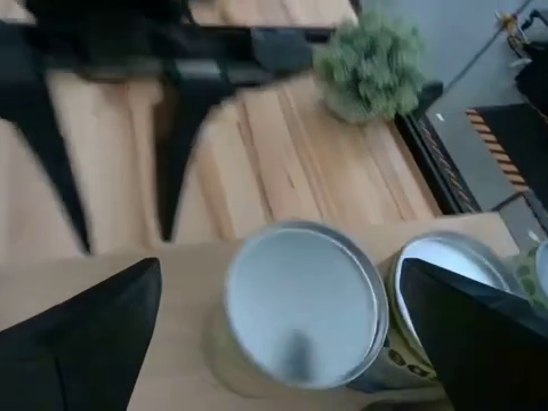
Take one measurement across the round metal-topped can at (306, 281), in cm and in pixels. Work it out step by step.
Physical size ≈ 6.7 cm
Edge pixels: (306, 222), (306, 387)
Size in the image = 387 - 222 = 165 px
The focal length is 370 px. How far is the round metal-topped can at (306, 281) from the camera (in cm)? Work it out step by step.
Depth = focal length * physical size / size in the image = 370 * 6.7 / 165 = 15.0 cm
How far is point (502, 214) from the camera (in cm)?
33.2
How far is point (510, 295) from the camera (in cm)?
7.9
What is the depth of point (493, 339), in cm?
7.2
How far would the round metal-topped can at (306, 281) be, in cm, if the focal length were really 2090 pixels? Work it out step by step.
Depth = focal length * physical size / size in the image = 2090 * 6.7 / 165 = 84.9 cm
